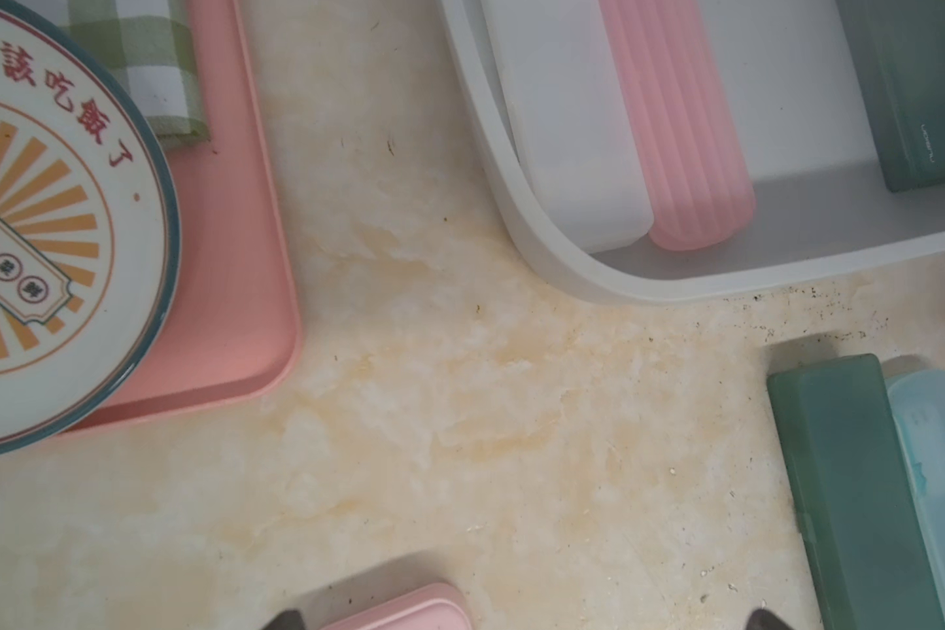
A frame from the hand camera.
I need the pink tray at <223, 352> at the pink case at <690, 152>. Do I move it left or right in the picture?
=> right
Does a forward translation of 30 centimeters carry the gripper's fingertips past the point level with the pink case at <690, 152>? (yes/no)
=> yes
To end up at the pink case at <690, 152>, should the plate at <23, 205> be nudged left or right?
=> right
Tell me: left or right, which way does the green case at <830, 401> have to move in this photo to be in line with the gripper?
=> left
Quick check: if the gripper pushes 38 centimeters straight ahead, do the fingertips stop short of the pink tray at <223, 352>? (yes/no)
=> no
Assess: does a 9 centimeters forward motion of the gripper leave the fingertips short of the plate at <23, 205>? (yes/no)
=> yes
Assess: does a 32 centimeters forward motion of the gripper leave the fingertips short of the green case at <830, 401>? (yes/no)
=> no
